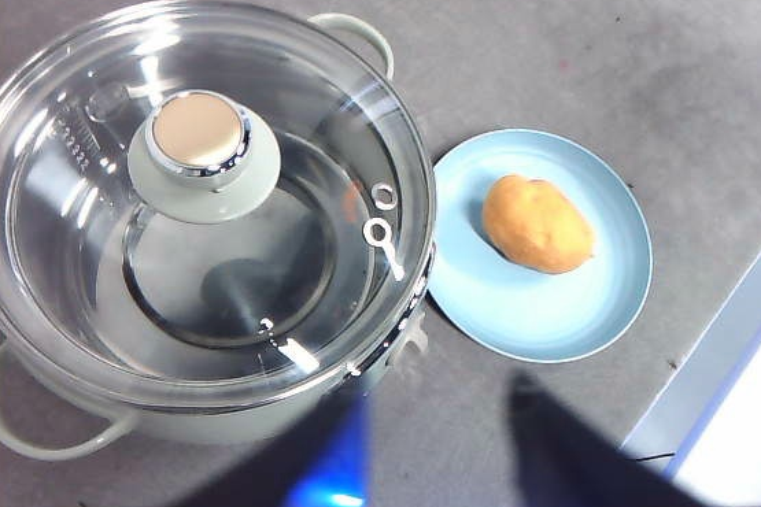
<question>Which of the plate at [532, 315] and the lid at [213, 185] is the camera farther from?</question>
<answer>The plate is farther.</answer>
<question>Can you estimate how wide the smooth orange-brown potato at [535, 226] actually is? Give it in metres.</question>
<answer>Approximately 0.063 metres.</answer>
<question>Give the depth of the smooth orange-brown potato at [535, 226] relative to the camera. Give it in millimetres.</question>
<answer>About 461 millimetres from the camera.</answer>
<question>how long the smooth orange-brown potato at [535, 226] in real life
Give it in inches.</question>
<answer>It measures roughly 3.5 inches.</answer>
